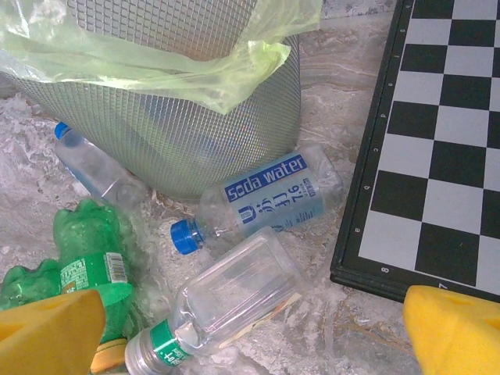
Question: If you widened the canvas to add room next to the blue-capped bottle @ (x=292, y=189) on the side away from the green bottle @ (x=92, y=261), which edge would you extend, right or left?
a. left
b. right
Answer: b

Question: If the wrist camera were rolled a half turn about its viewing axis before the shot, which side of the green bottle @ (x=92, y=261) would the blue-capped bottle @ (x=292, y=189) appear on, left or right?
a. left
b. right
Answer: a

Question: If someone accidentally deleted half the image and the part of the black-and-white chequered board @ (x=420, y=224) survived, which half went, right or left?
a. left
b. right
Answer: a

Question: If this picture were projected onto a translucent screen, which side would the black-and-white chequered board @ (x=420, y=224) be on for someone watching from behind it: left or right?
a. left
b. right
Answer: a

